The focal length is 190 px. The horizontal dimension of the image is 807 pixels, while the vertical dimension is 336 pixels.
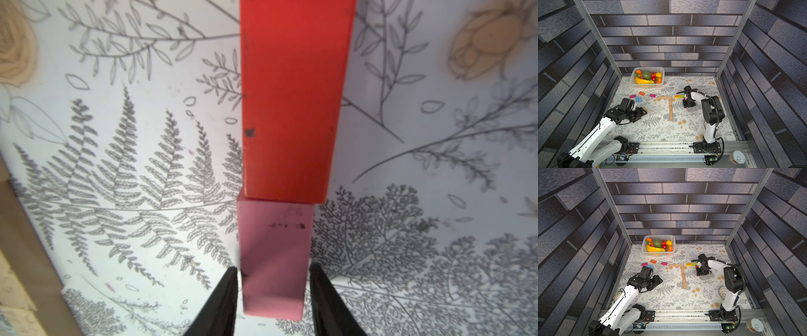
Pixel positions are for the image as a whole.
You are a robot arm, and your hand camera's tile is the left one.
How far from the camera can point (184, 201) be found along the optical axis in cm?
9.4

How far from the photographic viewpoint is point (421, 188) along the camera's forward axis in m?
0.08

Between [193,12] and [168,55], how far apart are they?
0.02 m

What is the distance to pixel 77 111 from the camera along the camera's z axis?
83 mm

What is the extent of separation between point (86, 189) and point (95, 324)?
113 mm

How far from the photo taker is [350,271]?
0.321ft

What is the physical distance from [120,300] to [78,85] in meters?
0.13

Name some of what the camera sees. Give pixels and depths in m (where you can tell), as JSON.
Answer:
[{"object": "red block", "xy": [294, 101]}, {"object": "pink block", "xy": [274, 232], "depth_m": 0.074}]

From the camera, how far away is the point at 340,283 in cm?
10.2

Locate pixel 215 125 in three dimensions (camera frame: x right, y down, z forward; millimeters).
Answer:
(-24, -17, 79)

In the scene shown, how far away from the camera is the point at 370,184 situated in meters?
0.08

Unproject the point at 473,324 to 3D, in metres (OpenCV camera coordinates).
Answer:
(0.110, 0.079, 0.102)

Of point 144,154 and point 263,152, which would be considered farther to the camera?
point 144,154

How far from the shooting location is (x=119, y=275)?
0.12 meters

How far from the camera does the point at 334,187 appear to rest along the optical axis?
0.272 ft

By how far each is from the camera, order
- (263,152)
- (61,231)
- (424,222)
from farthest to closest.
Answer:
(61,231), (424,222), (263,152)

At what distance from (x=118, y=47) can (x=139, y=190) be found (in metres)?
0.06
